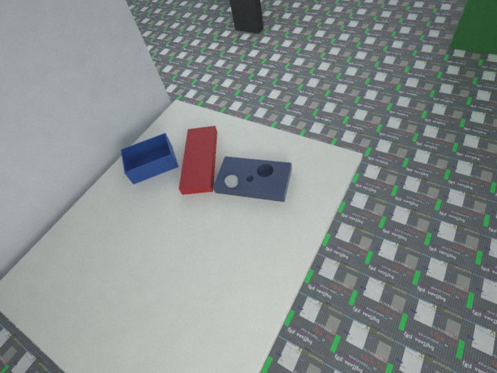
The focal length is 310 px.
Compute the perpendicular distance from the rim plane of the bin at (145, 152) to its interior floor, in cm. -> ~5.4 centimeters.
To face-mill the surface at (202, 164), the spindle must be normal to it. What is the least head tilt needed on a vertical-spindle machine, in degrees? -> ~0°.
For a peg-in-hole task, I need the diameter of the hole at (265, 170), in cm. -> ~4.7 centimeters.
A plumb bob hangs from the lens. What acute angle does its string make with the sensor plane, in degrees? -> ~53°.
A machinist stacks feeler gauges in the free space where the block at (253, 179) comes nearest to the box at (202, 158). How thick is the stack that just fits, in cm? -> ~0.7 centimeters.
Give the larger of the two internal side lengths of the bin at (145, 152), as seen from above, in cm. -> ~14.0 centimeters.
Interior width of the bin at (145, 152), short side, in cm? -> ~9.7 centimeters.
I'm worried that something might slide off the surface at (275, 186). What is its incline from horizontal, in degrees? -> ~0°.
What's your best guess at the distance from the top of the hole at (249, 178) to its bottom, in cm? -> ~0.9 centimeters.
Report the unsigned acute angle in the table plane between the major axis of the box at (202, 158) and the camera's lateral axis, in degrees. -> ~90°.
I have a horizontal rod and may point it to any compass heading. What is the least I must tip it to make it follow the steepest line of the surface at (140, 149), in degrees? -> ~90°.
